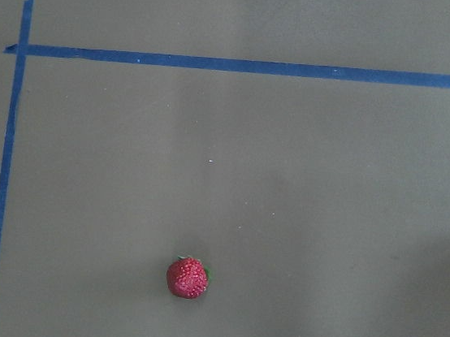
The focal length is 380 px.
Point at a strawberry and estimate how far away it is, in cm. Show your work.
Pixel: (188, 277)
Endpoints: (166, 277), (209, 277)
Size in the image = 209 − 166 = 43 px
True size ≈ 3.3 cm
Depth = focal length × true size / size in the image = 380 × 3.3 / 43 = 29.2 cm
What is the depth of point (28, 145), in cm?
33.9
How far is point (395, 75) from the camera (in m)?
0.291
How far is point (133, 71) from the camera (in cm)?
32.6
